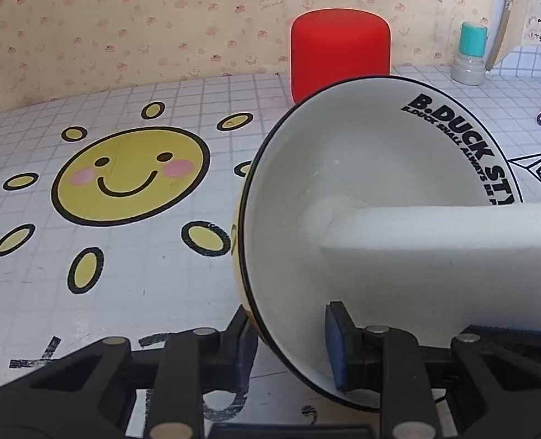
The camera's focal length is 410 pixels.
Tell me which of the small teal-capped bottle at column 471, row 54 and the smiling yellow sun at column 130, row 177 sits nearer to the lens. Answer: Looking at the small teal-capped bottle at column 471, row 54 and the smiling yellow sun at column 130, row 177, the camera sits closer to the smiling yellow sun.
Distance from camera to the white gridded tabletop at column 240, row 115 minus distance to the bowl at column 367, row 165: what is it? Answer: From the viewpoint, the white gridded tabletop at column 240, row 115 is farther than the bowl at column 367, row 165 by approximately 18.6 cm.
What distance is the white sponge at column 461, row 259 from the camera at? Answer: The depth of the white sponge at column 461, row 259 is 10.5 cm.
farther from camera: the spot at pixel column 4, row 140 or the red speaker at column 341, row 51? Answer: In terms of distance to the camera, between the spot at pixel column 4, row 140 and the red speaker at column 341, row 51 the larger belongs to the spot at pixel column 4, row 140.
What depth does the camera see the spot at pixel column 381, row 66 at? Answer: The distance between the lens and the spot at pixel column 381, row 66 is 28.4 cm.
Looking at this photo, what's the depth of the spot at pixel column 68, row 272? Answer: The camera is separated from the spot at pixel column 68, row 272 by 20.9 cm.
